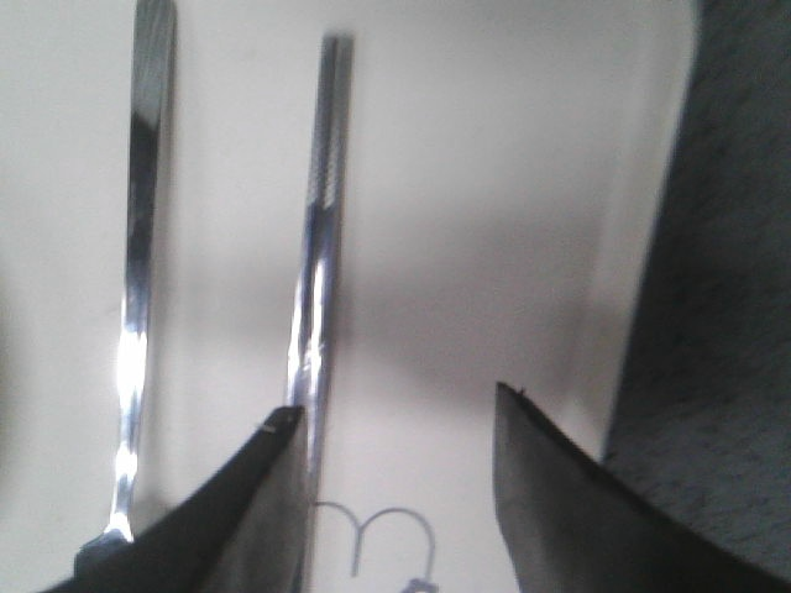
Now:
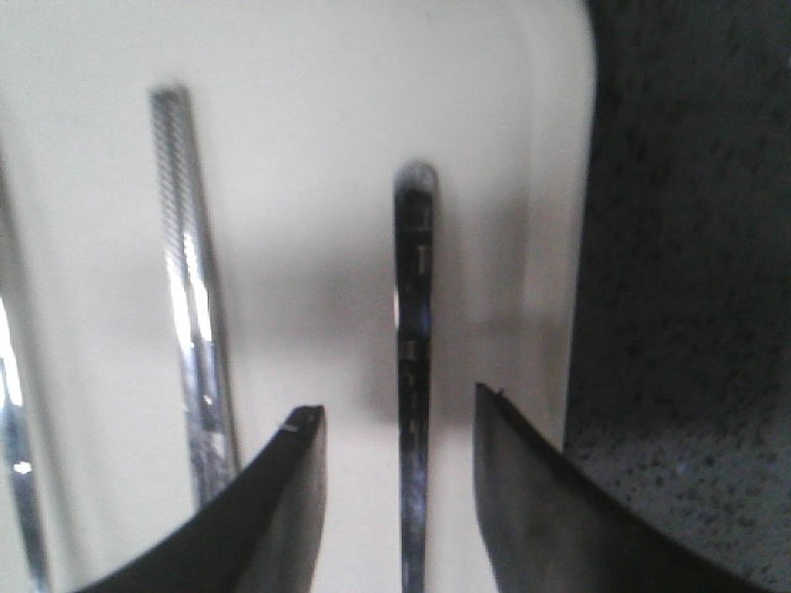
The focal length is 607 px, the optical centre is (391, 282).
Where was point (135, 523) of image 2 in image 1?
[234, 423]
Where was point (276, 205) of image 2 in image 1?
[409, 147]
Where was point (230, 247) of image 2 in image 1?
[364, 179]
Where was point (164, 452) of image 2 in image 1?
[274, 358]
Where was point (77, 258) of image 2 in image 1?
[230, 176]
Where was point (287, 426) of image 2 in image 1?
on the gripper
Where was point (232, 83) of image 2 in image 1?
[391, 42]
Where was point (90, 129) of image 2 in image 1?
[265, 66]
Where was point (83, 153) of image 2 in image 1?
[255, 86]
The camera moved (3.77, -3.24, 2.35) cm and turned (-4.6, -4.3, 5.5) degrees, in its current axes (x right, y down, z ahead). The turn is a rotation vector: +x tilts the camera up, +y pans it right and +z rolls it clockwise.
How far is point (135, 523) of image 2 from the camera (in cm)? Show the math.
Same point in image 1: (234, 423)
Lens distortion: small
With the camera's turn undone = (234, 423) rotated by (4.6, 4.3, -5.5) degrees = (295, 382)
Parallax in x = 295 − 135 = 160 px
Pixels from centre = 295 − 391 = -96 px
Depth = (focal length × move right − pixels from centre × move ahead) / parallax = (607 × 3.77 − (-96) × 2.35) / 160 = (2288.39 − (-225.6)) / 160 = 2513.99 / 160 = 15.7 cm
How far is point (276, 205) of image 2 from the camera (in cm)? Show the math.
Same point in image 1: (409, 147)
Lens distortion: small
With the camera's turn undone = (409, 147) rotated by (4.6, 4.3, -5.5) degrees = (440, 91)
Parallax in x = 440 − 276 = 164 px
Pixels from centre = 440 − 391 = 49 px
Depth = (focal length × move right − pixels from centre × move ahead) / parallax = (607 × 3.77 − 49 × 2.35) / 164 = (2288.39 − 115.15) / 164 = 2173.24 / 164 = 13.3 cm
